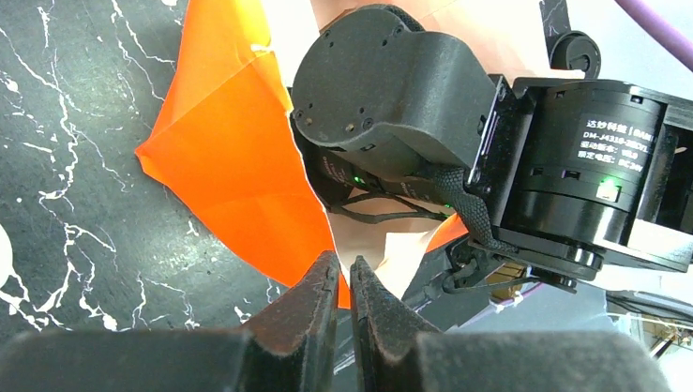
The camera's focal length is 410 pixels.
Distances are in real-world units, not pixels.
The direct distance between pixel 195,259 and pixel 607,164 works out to 0.32m.
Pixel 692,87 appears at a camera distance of 0.55m.
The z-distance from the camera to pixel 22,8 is 0.29m.
